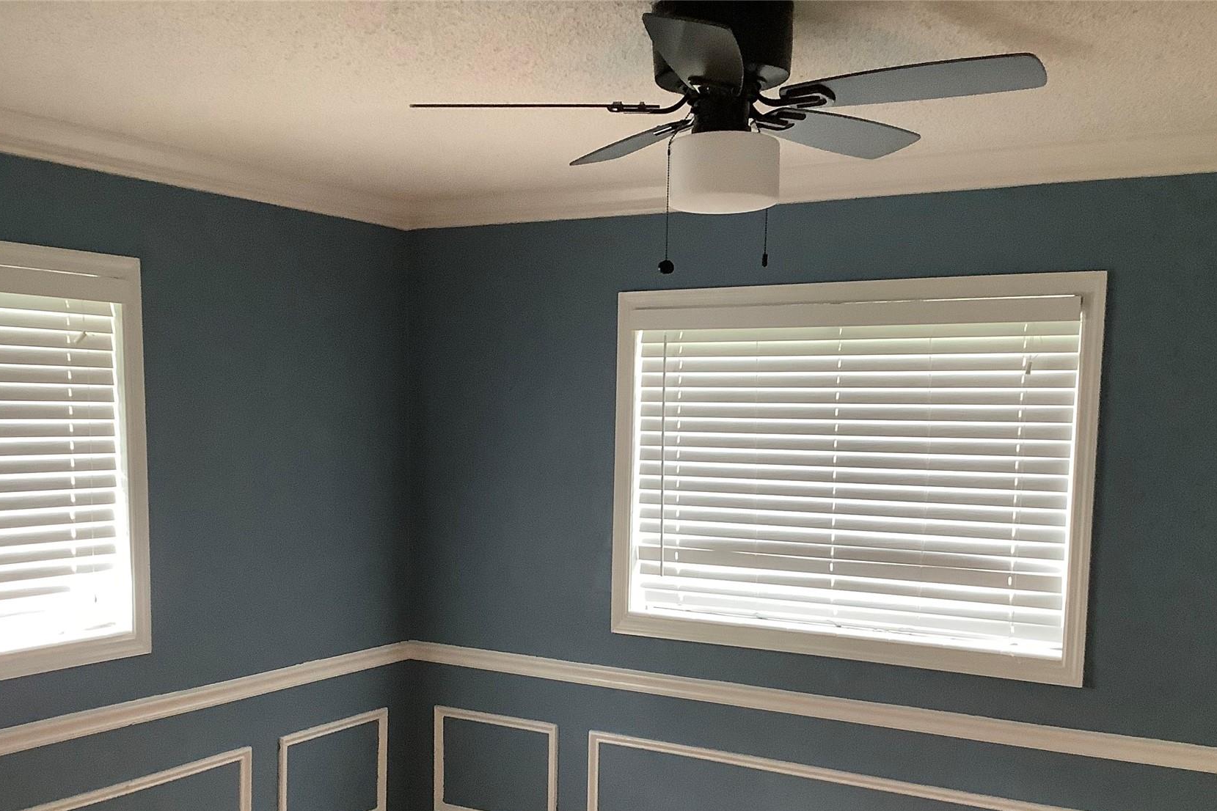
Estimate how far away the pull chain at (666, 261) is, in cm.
227.3
